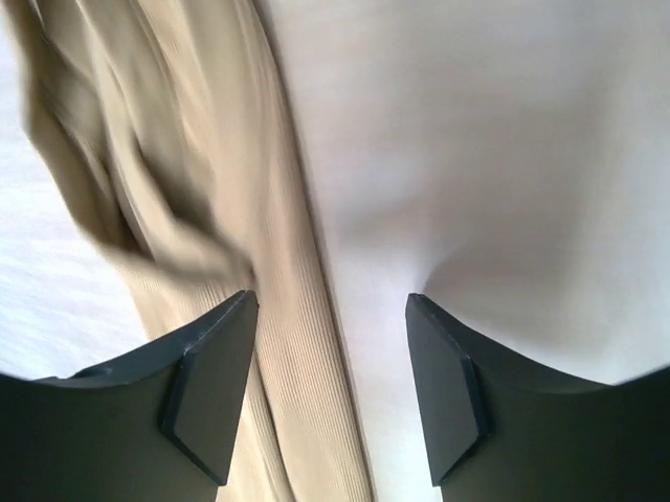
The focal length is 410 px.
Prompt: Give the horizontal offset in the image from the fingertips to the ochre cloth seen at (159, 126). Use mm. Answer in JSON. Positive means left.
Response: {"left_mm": 83}

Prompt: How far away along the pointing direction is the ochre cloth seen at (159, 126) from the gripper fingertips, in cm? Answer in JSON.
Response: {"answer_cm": 9.0}

